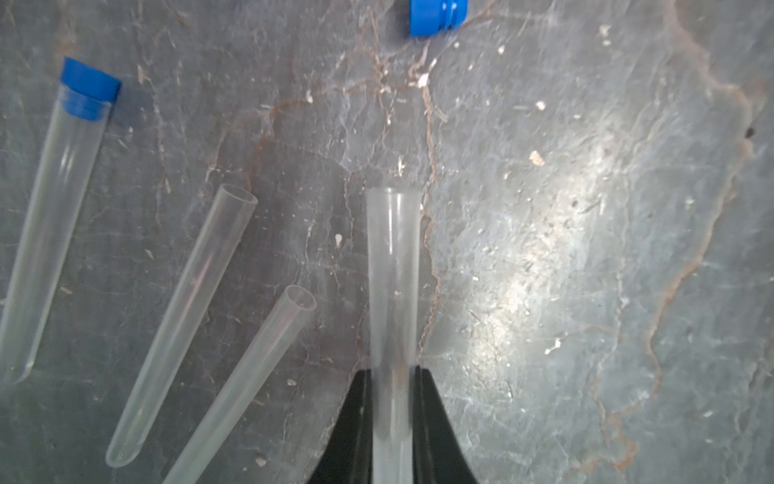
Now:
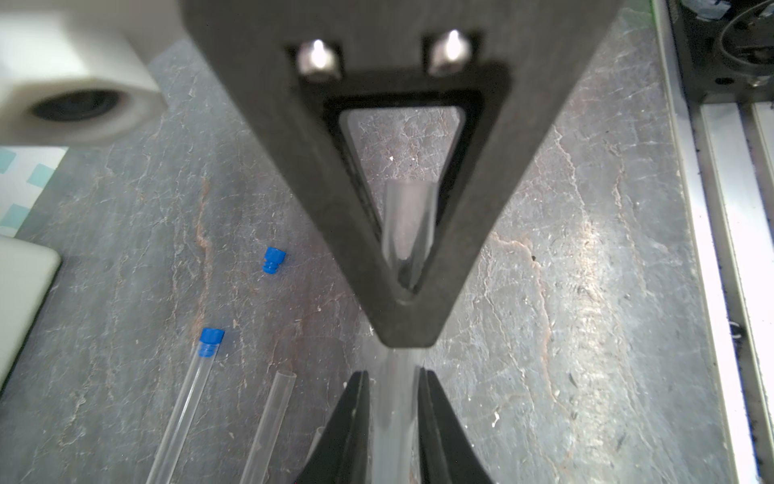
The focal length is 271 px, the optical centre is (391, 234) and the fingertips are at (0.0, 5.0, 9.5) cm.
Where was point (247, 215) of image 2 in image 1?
out of view
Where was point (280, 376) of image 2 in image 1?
[227, 195]
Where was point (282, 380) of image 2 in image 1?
[232, 202]
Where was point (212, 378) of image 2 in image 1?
[106, 160]
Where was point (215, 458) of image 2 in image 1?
[126, 276]
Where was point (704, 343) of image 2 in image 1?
out of view
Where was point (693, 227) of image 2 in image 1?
out of view
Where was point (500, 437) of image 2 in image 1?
[550, 367]
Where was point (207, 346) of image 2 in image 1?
[80, 98]
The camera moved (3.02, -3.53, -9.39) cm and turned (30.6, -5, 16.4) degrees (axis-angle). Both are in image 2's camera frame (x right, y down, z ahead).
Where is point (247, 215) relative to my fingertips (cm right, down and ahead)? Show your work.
Same point in image 1: out of view, so can't triangulate
Depth by eye ≈ 27.0 cm
Right of the camera = (x - centre x) * depth / focal length = (247 - 391) * 27.0 / 271 = -14.3 cm
Down from the camera = (y - centre y) * depth / focal length = (215 - 234) * 27.0 / 271 = -1.9 cm
Offset = (right, down, depth) - fingertips = (-14.3, -1.9, 27.0) - (0.0, 5.0, 9.5) = (-14.3, -6.9, 17.5) cm
Between the fingers? no
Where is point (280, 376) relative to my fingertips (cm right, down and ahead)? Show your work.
Same point in image 1: (227, 195)
Lens distortion: small
With the camera's turn undone = (227, 195) rotated by (-30.6, 5, -16.4) degrees = (258, 392)
Parallax in x = 258 - 280 = -22 px
Pixels from centre = 258 - 391 = -133 px
Depth = (focal length * move right - pixels from centre * move ahead) / parallax = (271 * 3.02 - (-133) * (-9.39)) / (-22) = (818.42 - 1248.87) / (-22) = -430.45 / (-22) = 19.6 cm
Right of the camera ≈ -8.1 cm
Down from the camera ≈ 9.6 cm
Offset = (right, down, depth) - fingertips = (-8.1, 9.6, 19.6) - (0.0, 5.0, 9.5) = (-8.1, 4.6, 10.1) cm
Between the fingers? no
